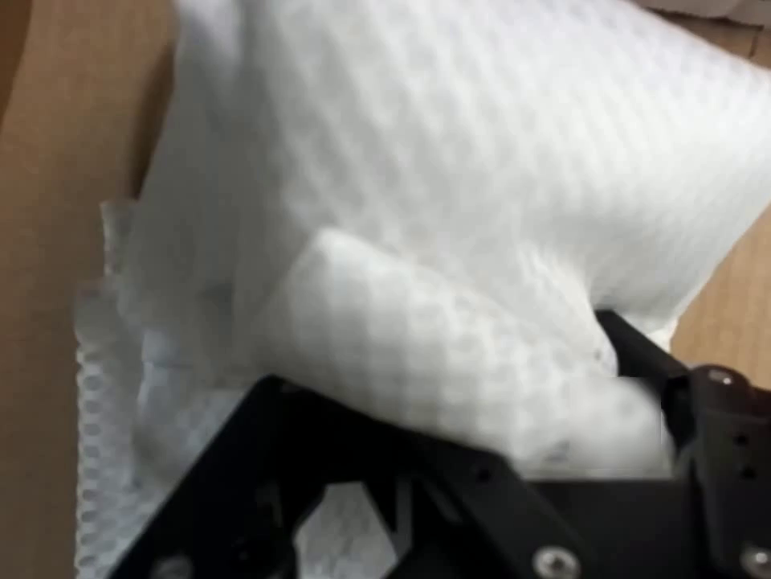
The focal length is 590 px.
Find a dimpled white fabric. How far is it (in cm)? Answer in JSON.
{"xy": [455, 171], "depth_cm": 10.5}
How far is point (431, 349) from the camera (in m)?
0.094
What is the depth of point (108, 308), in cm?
16.8
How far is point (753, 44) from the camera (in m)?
0.180
